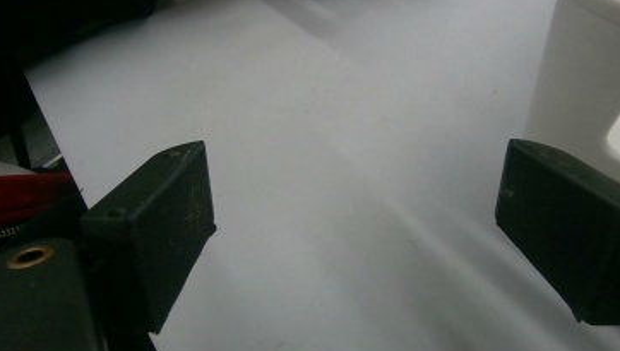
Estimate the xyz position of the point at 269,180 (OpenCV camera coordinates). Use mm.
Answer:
(-19, 2, 182)

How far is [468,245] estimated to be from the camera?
139mm

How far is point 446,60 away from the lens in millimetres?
190

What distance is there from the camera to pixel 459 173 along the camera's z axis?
15.5 centimetres

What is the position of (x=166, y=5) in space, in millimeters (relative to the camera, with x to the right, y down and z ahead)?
(-115, -138, 304)

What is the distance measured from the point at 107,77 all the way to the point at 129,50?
28 mm

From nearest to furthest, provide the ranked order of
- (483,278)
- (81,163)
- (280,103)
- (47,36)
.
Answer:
(483,278), (280,103), (81,163), (47,36)

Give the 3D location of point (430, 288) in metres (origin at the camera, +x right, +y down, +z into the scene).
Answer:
(0.044, 0.041, 0.135)

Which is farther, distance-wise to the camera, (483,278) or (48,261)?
(483,278)

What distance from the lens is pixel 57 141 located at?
24.7 cm

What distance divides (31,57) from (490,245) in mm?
371

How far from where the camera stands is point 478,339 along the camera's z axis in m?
0.122

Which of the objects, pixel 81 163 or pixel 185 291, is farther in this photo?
pixel 81 163

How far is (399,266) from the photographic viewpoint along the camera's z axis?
0.142m

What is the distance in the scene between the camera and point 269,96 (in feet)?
0.699

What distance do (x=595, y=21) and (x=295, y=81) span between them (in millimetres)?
159

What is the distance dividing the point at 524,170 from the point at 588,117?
0.075 feet

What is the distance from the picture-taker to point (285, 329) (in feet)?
0.467

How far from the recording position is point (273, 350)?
14.0 cm

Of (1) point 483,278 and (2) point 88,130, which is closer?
(1) point 483,278

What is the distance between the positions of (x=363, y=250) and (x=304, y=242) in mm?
26

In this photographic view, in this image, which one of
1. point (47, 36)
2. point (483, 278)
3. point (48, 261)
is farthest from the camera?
point (47, 36)

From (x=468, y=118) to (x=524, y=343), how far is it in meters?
0.095
